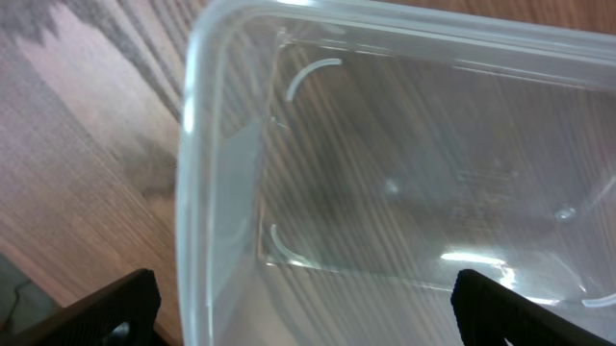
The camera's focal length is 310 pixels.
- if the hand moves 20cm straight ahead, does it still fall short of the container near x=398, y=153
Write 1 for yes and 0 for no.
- 0
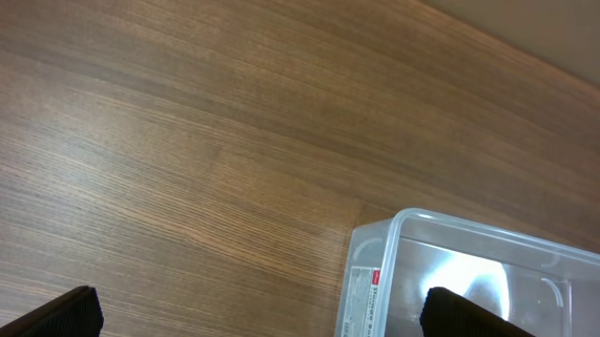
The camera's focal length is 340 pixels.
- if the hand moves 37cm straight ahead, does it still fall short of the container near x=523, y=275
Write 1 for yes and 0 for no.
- 0
